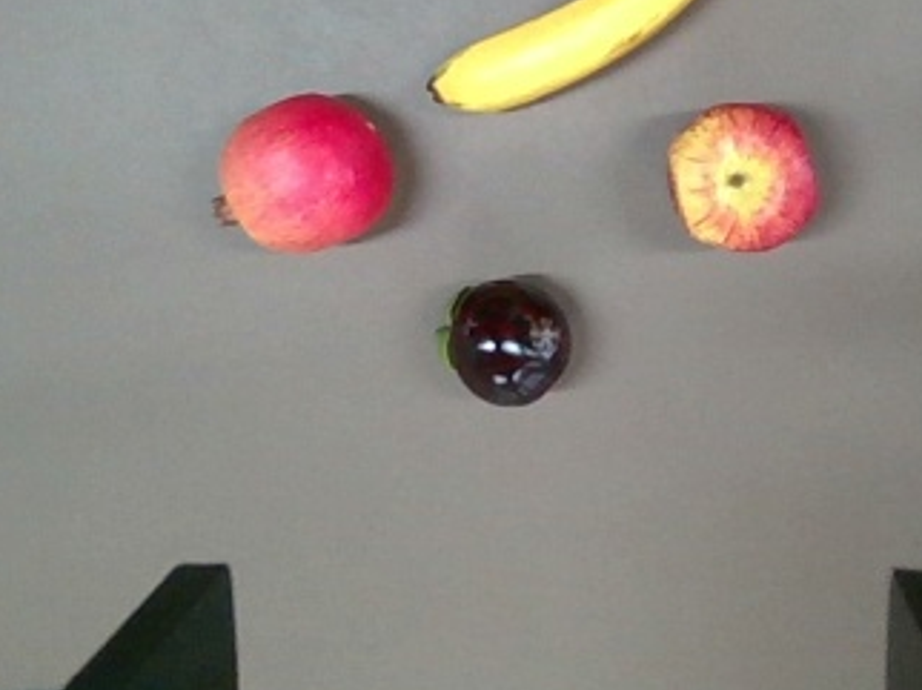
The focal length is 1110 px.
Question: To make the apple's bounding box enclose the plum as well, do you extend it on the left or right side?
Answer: left

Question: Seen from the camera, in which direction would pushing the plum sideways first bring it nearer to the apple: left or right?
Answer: right

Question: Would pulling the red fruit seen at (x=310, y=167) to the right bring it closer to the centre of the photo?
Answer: yes

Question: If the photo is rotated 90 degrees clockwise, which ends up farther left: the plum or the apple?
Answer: the plum

